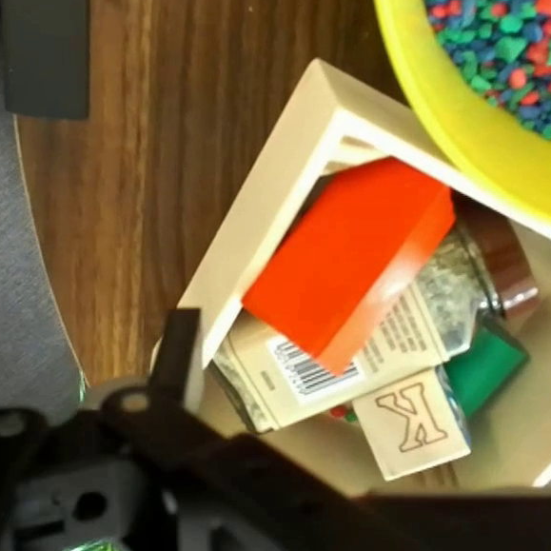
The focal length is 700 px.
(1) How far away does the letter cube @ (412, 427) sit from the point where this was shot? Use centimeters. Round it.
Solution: It's about 23 centimeters away.
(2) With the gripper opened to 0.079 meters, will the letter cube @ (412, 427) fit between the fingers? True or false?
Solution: true
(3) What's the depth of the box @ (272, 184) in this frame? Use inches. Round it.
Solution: It's roughly 8 inches from the lens.
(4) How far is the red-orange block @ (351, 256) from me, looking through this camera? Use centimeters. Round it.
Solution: The red-orange block @ (351, 256) sits about 19 centimeters away.
